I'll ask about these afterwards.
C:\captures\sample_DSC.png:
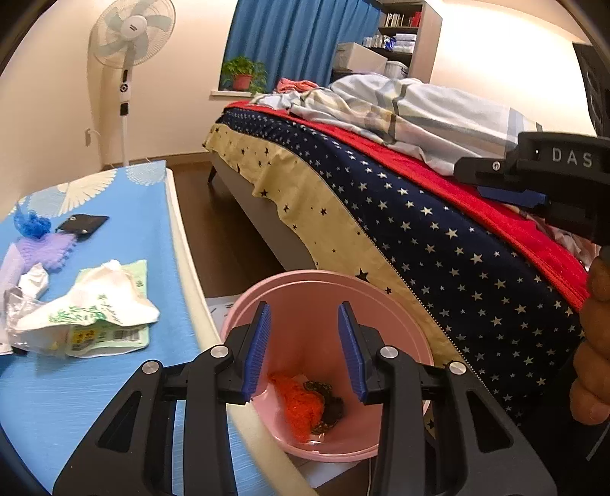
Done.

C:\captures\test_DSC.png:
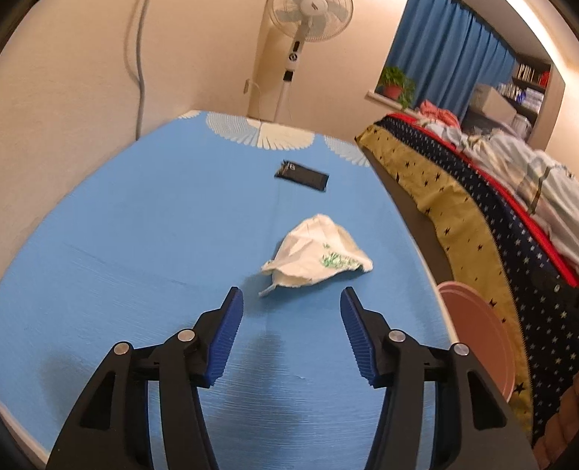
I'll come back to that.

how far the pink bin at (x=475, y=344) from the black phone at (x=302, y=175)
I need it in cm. about 47.2 cm
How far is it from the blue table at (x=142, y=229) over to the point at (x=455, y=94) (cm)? about 279.0 cm
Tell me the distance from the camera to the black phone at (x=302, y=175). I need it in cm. about 36.1 cm
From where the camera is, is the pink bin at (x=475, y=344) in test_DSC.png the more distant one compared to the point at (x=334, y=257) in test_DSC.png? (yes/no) yes
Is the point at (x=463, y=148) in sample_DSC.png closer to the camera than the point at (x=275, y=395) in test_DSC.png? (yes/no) no
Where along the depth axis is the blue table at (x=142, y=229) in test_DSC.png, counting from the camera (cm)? about 19.7 cm
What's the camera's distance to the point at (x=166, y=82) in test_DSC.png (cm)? about 33.5 cm
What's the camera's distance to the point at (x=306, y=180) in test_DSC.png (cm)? about 35.6 cm
